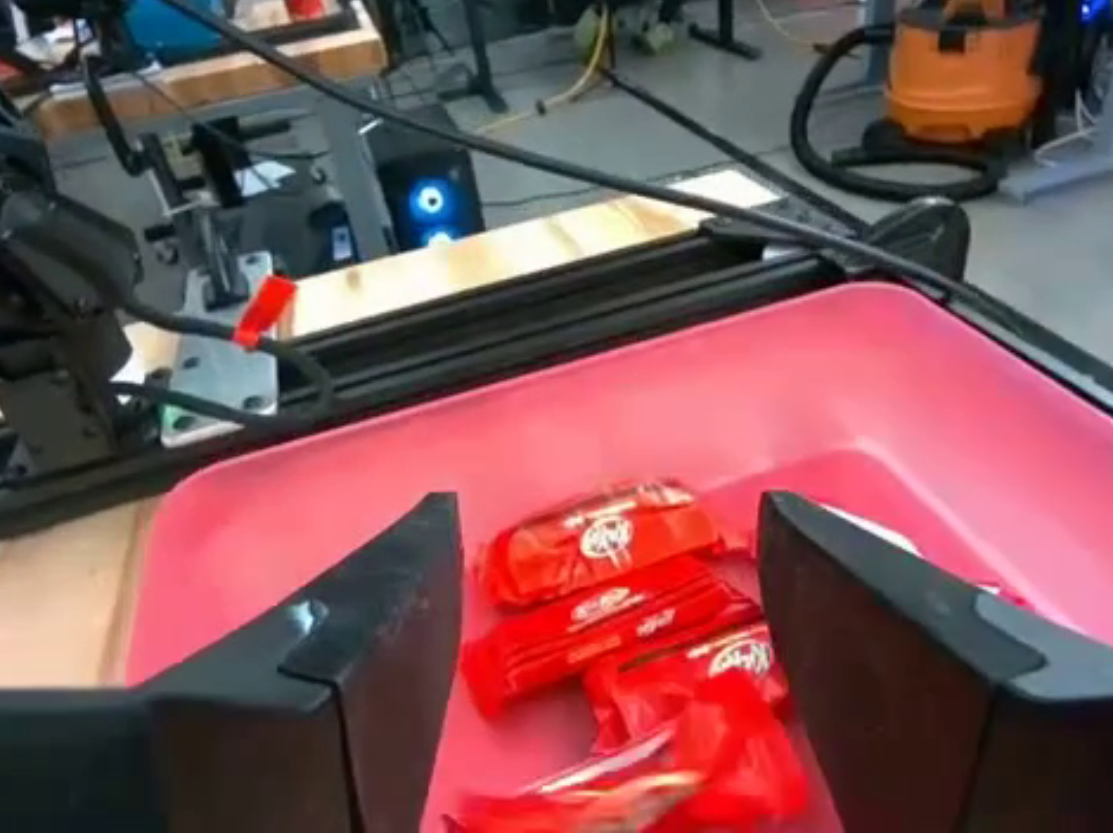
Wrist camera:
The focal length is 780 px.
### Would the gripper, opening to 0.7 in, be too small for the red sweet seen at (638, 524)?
yes

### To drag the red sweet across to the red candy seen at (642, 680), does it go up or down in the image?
down

